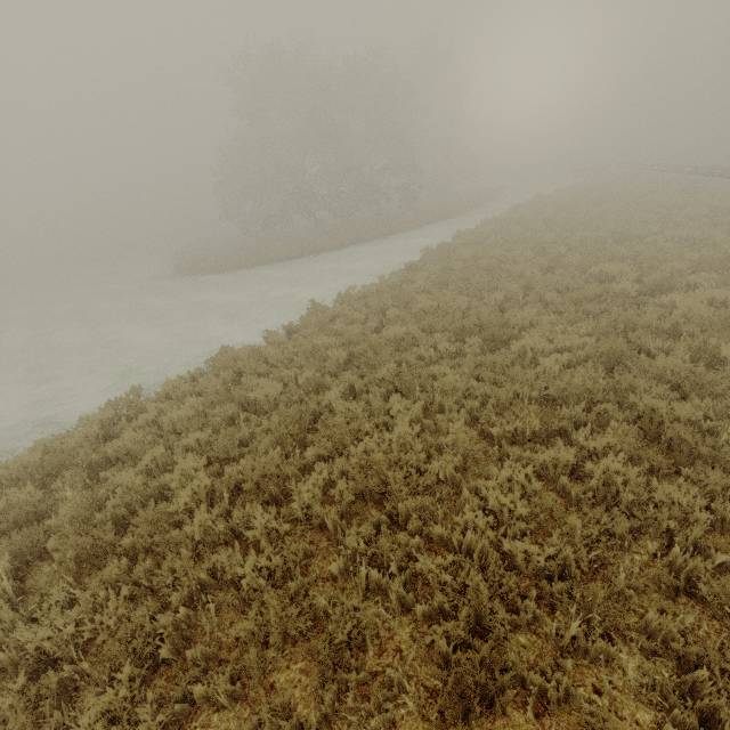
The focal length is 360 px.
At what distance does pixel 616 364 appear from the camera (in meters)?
6.85

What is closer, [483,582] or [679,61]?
[483,582]

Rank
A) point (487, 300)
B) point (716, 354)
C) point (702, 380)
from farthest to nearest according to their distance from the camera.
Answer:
point (487, 300)
point (716, 354)
point (702, 380)

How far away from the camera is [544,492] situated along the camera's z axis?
475 centimetres

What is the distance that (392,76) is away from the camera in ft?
111

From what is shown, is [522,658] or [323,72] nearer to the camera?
[522,658]

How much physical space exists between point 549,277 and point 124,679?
38.4ft

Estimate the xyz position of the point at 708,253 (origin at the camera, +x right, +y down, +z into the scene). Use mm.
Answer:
(9724, -3144, 10320)

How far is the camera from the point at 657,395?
5.36 meters

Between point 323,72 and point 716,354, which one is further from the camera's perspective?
point 323,72

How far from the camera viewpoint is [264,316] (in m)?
15.6

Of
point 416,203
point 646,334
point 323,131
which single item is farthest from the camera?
point 416,203

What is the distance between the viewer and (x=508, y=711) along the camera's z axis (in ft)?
9.61

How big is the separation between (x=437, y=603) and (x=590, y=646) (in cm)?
128

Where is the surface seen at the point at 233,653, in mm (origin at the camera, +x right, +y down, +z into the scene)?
(-1321, 2888, 3660)

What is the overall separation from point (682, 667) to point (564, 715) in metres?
1.08

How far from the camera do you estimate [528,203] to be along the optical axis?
2786 cm

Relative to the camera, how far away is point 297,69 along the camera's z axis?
32.6 m

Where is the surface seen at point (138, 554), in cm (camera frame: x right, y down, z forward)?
(-308, 258, 496)

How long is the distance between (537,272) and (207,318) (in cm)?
1402
